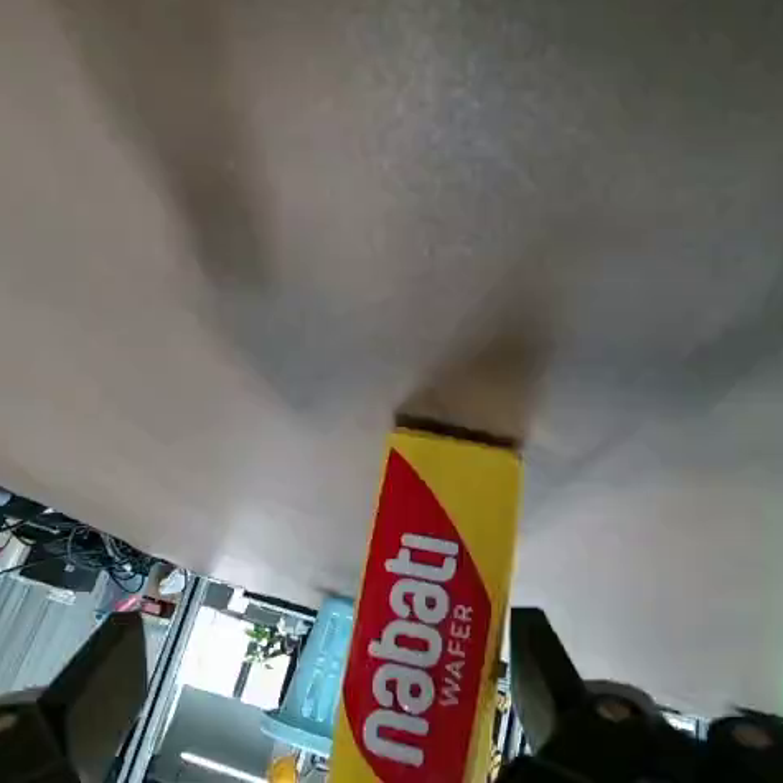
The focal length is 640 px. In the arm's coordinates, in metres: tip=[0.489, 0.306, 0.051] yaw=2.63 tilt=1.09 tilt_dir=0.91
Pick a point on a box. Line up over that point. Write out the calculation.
Box: pixel (432, 653)
Going straight down, the gripper lands at: (389, 423)
Offset right in the image ≈ 0.025 m
Offset up in the image ≈ 0.011 m (as if seen from straight overhead; perspective puts the point's pixel below the landing spot)
Image right, in the arm's axes = (cos(yaw), sin(yaw)) = (cos(2.63), sin(2.63)) = (-0.872, 0.490)
Image up, in the arm's axes = (-sin(yaw), cos(yaw)) = (-0.490, -0.872)
Move = offset right × image right + offset up × image up = 0.025 × (-0.872, 0.490) + 0.011 × (-0.490, -0.872) = (-0.027, 0.003) m
Goal = tip + move = (0.489, 0.306) + (-0.027, 0.003) = (0.462, 0.309) m
Length of the move = √((-0.027)² + 0.003²) = 0.027 m
Lined up before moving (within 0.02 m)? 0.027 ≥ 0.02, so no
